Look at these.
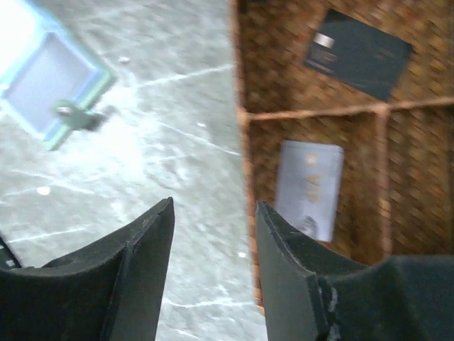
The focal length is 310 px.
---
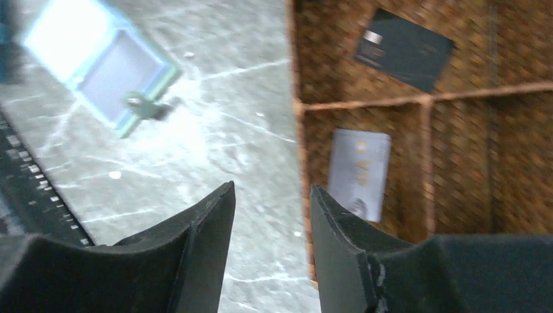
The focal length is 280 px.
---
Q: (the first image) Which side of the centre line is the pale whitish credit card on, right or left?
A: right
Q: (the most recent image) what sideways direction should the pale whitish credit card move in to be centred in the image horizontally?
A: left
